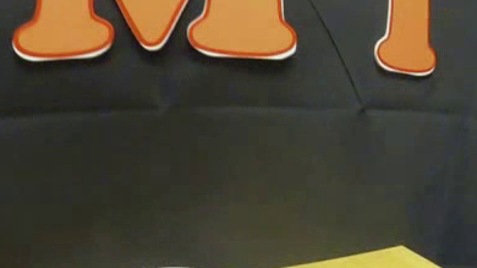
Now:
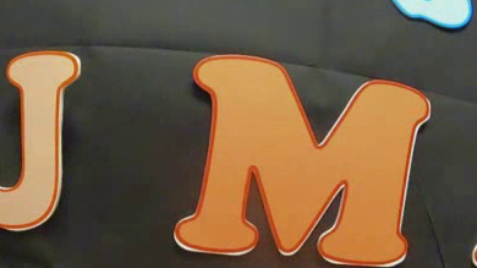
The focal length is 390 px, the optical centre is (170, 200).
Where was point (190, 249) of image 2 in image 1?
[34, 58]
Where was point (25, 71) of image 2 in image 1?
out of view
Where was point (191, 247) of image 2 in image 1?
[35, 56]
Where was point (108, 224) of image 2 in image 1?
out of view
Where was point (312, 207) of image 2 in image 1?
out of view
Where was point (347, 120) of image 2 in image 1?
out of view
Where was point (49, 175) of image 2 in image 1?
out of view
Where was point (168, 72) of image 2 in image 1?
out of view
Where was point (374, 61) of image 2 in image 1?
out of view
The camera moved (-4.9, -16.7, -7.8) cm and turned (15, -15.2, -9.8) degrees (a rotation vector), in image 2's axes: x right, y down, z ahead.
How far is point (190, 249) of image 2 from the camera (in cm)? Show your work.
In image 1: (34, 58)
Lens distortion: too large to triangulate
Depth ~ 59.4 cm
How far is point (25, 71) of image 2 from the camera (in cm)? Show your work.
In image 1: out of view, so can't triangulate
Depth ~ 58.0 cm
